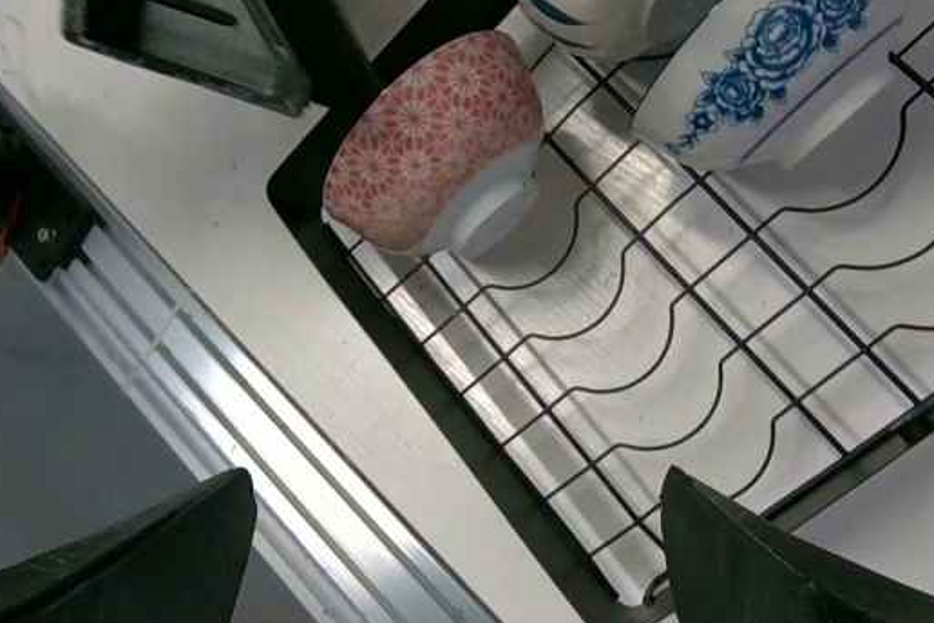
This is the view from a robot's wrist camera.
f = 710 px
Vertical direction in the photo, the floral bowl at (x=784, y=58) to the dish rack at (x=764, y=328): down.
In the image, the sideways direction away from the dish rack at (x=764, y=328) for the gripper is left.
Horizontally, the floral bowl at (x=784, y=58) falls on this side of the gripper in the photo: right
